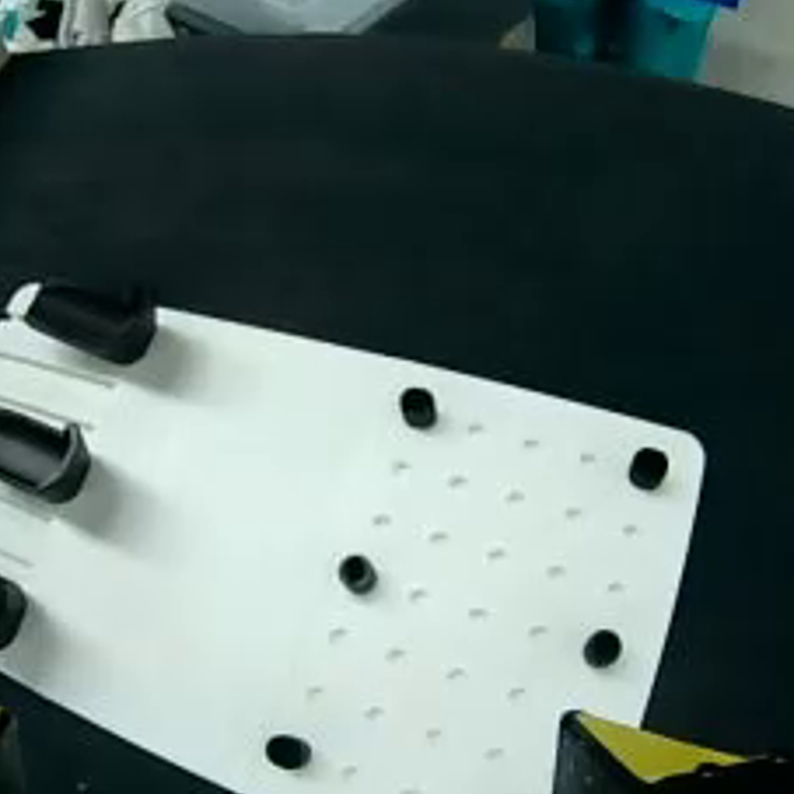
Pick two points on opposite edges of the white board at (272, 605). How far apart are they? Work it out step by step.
Actual size ~ 16.0 cm
Opposite edges: (210, 784), (361, 352)
Size in pixels = sqrt((361 - 210)**2 + (784 - 352)**2) = 458 px
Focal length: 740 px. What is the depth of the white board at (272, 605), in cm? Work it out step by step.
Depth = focal length * actual size / size in pixels = 740 * 16.0 / 458 = 25.9 cm
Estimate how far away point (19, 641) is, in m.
0.258
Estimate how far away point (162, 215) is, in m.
0.335
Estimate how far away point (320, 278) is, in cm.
29.6
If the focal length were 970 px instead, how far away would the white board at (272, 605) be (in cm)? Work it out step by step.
Depth = focal length * actual size / size in pixels = 970 * 16.0 / 458 = 33.9 cm
